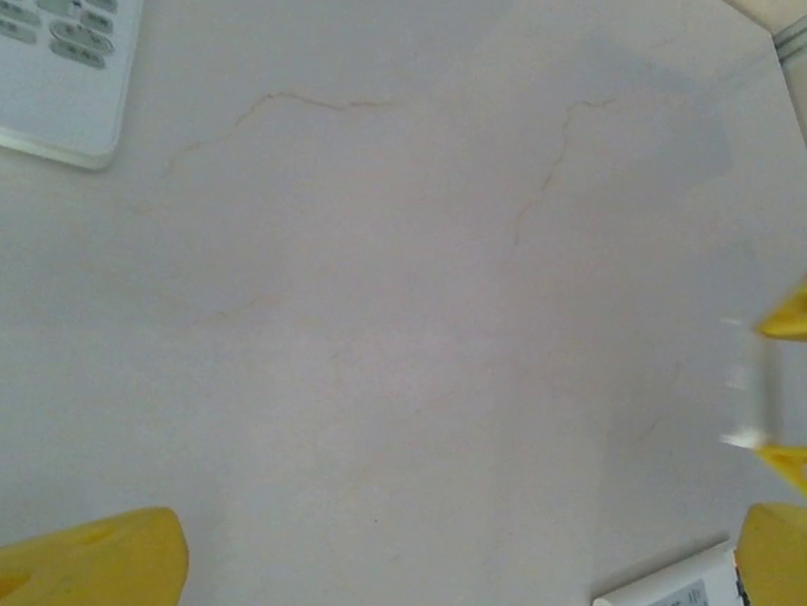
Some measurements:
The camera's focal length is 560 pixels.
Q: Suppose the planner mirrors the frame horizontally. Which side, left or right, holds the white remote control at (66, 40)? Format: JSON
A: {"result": "right"}
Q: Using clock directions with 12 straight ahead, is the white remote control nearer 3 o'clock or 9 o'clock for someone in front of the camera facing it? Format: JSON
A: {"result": "3 o'clock"}
